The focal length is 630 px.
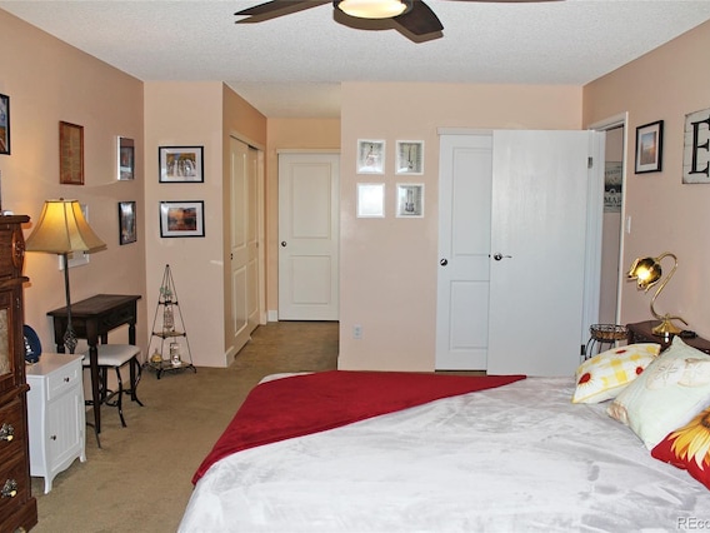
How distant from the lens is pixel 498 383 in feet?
9.69

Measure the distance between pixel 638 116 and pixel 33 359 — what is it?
12.9 ft

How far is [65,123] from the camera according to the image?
154 inches

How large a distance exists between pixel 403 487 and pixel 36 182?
2.83 m

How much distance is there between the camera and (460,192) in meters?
5.33

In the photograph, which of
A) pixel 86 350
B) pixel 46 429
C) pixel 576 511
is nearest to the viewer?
pixel 576 511

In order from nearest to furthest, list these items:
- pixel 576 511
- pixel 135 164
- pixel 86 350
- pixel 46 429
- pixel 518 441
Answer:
pixel 576 511 → pixel 518 441 → pixel 46 429 → pixel 86 350 → pixel 135 164

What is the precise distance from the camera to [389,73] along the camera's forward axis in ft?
15.8

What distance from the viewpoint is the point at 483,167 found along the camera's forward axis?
5.32 meters

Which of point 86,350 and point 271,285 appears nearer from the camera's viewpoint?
point 86,350

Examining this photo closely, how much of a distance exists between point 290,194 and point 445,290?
9.70 feet

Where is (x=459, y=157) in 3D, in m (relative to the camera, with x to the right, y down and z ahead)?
(0.88, -0.92, 5.31)

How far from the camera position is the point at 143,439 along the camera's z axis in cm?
382

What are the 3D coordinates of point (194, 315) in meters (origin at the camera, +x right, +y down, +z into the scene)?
(-1.39, 0.43, 5.45)

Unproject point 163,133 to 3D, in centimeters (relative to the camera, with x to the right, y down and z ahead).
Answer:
(-161, -112, 529)

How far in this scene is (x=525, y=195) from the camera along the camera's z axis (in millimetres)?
5088

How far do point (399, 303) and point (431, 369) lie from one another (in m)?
0.64

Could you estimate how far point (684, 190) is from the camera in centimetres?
356

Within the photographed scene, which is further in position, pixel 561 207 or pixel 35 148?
pixel 561 207

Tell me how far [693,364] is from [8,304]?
2.73 metres

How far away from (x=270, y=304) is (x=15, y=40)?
15.6ft

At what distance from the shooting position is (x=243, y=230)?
20.9 ft
